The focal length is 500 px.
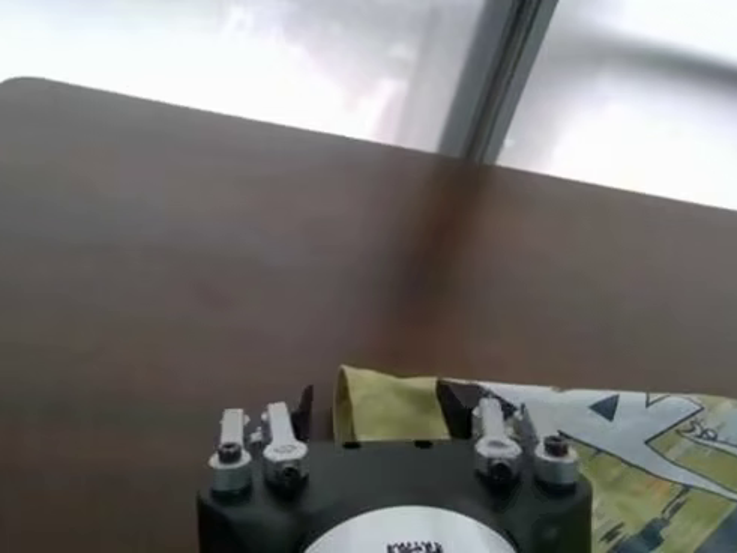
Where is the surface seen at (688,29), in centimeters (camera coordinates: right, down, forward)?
(45.2, -34.8, 70.0)

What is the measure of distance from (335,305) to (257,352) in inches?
2.54

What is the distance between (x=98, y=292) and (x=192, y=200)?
118 mm

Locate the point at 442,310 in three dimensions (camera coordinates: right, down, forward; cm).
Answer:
(4.8, 2.2, 32.6)

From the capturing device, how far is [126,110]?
466 mm

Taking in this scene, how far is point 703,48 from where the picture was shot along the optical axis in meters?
0.72

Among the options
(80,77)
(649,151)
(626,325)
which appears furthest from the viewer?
(649,151)

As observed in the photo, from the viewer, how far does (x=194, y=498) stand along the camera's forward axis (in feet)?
0.62

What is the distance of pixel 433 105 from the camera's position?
2.334 feet

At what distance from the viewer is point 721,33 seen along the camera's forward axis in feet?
2.32

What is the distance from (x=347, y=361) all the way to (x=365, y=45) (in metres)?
0.52

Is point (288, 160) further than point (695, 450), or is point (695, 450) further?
point (288, 160)

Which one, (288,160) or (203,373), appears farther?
(288,160)

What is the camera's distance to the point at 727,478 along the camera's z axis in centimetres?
23.9

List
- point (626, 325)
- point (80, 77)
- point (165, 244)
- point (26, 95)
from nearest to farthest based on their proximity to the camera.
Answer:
point (165, 244) < point (626, 325) < point (26, 95) < point (80, 77)

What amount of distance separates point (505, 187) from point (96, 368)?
421mm

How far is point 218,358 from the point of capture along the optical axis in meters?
0.25

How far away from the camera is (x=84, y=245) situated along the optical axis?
0.961 feet

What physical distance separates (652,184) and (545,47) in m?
0.32

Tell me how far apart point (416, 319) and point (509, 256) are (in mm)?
134

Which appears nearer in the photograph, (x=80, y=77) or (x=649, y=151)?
(x=80, y=77)

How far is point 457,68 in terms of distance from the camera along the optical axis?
2.245 ft

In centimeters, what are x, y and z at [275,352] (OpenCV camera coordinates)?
(-4.9, 4.0, 26.1)
